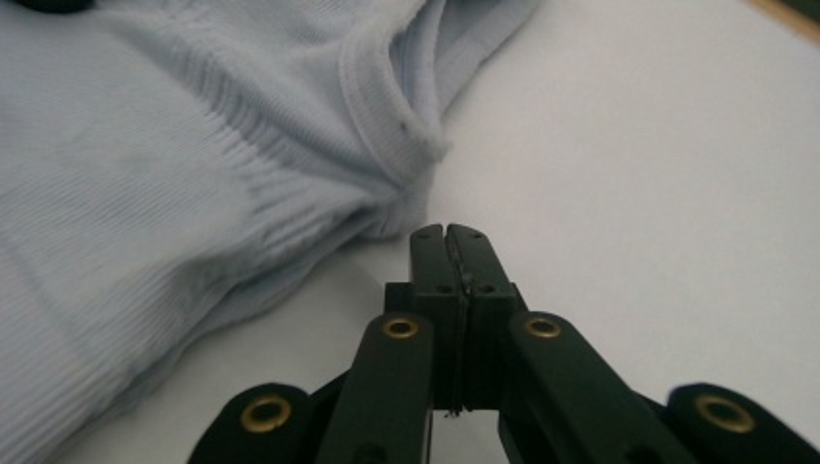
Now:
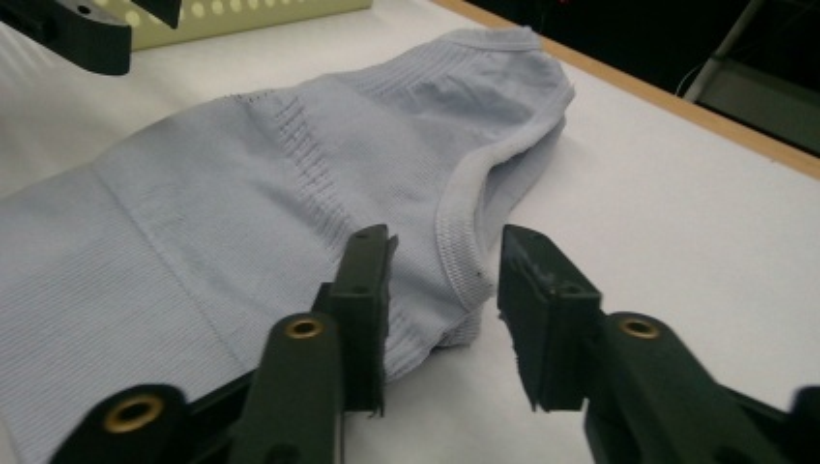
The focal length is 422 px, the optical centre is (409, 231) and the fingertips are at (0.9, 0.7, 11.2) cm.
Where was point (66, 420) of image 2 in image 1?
out of view
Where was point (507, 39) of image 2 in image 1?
out of view
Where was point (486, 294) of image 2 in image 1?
[422, 158]
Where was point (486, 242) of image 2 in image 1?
[439, 96]
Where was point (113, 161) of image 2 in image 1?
out of view
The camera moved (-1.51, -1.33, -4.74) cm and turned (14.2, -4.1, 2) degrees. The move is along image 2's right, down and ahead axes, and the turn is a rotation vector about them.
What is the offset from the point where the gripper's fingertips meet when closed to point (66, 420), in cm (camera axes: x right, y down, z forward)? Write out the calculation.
Same point in image 1: out of view, so can't triangulate
Depth by eye ≈ 12.5 cm
Right of the camera ≈ -10.3 cm
Down from the camera ≈ 5.7 cm
Offset = (right, down, depth) − fingertips = (-10.3, 5.7, 12.5) − (0.9, 0.7, 11.2) = (-11.2, 5.0, 1.3) cm
Would closing now pinch that exact spot? no
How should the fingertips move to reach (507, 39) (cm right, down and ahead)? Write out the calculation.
Same point in image 1: out of view, so can't triangulate
Depth by eye ≈ 24.6 cm
Right of the camera = (x − centre x) × depth ÷ focal length = (507 − 409) × 24.6 ÷ 422 = 5.7 cm
Down from the camera = (y − centre y) × depth ÷ focal length = (39 − 231) × 24.6 ÷ 422 = -11.2 cm
Offset = (right, down, depth) − fingertips = (5.7, -11.2, 24.6) − (0.9, 0.7, 11.2) = (4.8, -11.9, 13.4) cm
Would closing now pinch that exact spot? no
